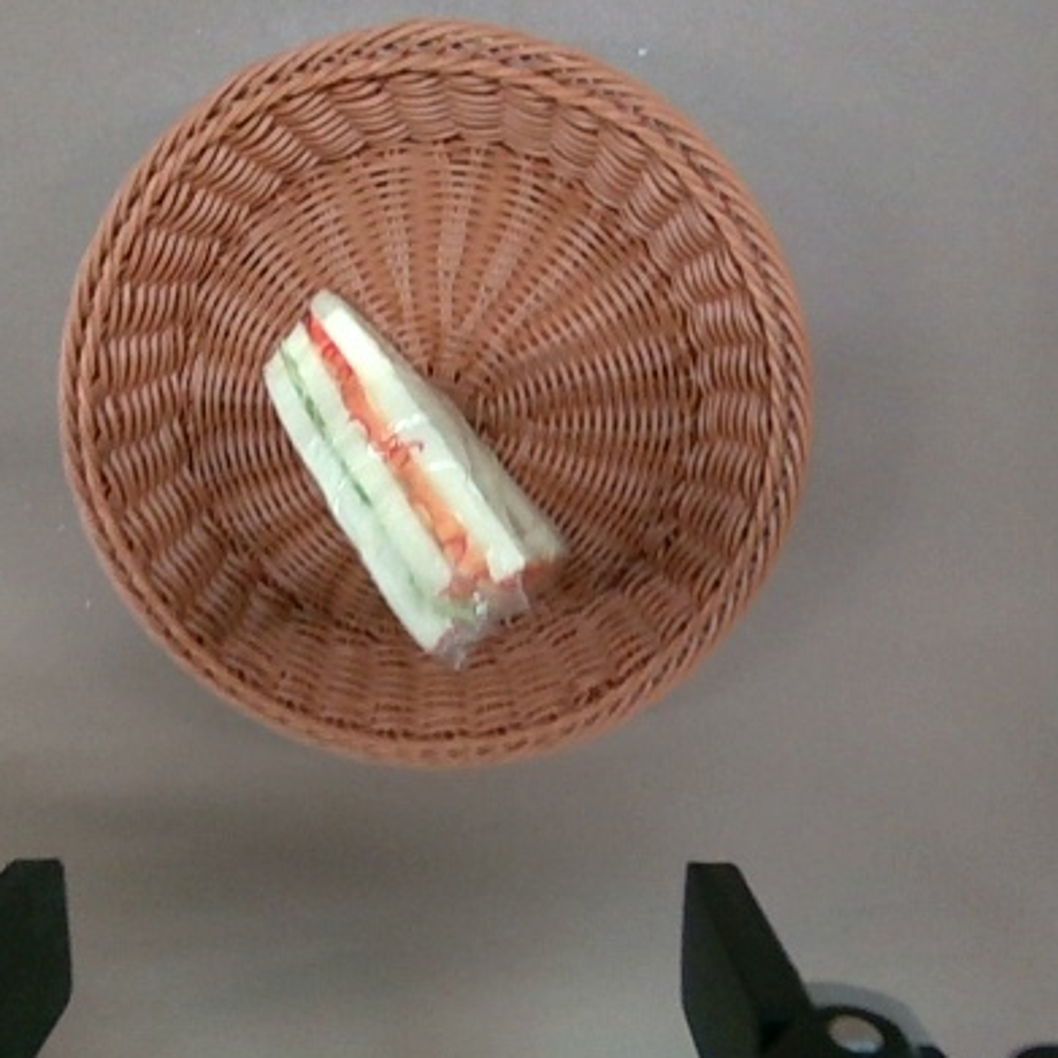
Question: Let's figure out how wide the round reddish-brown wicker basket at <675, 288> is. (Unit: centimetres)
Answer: 28.6 centimetres

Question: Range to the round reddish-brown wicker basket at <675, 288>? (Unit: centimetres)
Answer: 42.8 centimetres

